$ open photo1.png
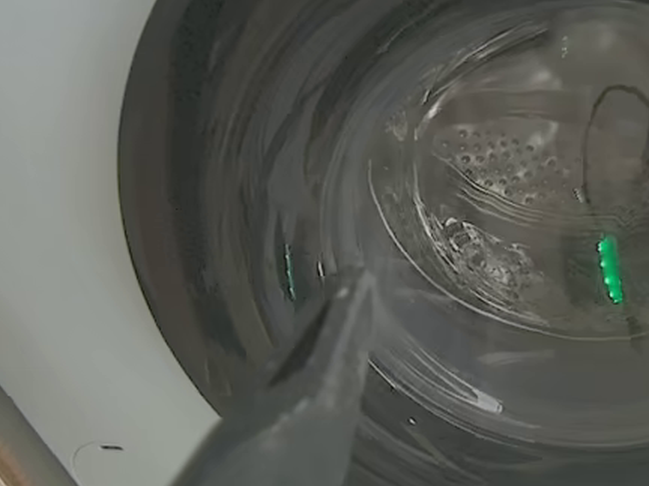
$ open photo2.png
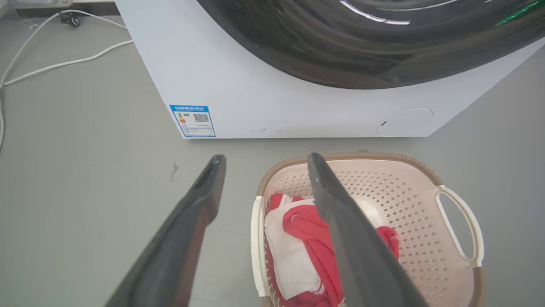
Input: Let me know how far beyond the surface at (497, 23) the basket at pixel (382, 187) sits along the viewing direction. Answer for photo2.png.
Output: Around 0.177 m.
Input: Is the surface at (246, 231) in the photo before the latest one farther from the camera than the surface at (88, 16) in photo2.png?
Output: Nope.
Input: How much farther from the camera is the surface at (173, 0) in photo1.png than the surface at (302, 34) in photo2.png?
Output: 0.118 m.
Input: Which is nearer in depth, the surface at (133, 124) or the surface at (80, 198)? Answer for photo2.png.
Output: The surface at (80, 198).
